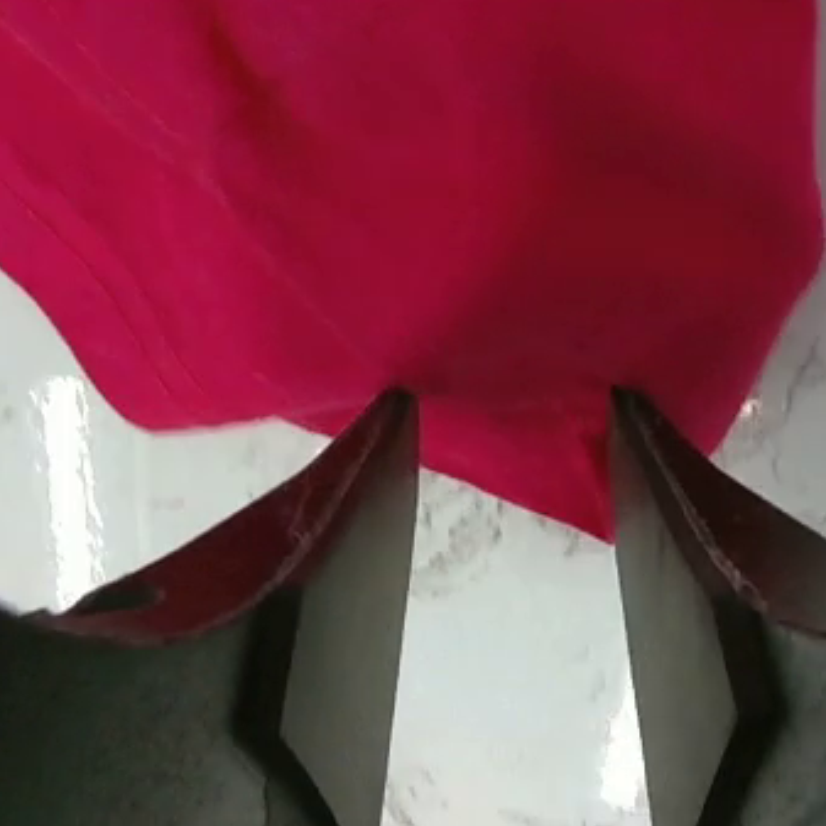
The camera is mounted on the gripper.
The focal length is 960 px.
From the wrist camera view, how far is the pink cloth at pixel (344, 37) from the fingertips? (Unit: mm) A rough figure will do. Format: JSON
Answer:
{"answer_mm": 61}
